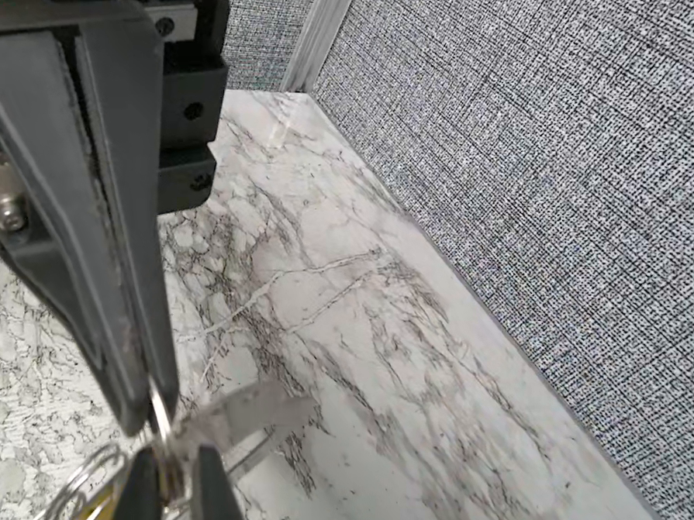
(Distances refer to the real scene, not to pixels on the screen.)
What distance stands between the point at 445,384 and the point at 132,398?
1.719ft

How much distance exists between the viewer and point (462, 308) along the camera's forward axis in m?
0.688

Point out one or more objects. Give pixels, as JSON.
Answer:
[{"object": "small silver ring", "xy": [164, 418]}, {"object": "yellow tag", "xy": [93, 509]}]

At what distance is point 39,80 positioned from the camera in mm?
94

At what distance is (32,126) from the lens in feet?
0.300

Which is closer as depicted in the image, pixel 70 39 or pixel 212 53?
pixel 70 39

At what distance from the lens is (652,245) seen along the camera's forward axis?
621 millimetres

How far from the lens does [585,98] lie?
642mm

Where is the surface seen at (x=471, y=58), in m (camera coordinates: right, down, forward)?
(0.151, -0.246, 0.724)

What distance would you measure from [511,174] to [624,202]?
0.116 meters

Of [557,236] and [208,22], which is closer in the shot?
[208,22]

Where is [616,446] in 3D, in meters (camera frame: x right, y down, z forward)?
(0.248, 0.166, 0.661)

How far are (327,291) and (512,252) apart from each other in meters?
0.247

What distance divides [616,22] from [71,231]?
2.118 feet

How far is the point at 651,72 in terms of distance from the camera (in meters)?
0.597

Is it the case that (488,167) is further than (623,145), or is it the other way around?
(488,167)

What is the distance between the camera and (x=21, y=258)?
0.122m

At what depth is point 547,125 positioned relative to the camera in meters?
0.673
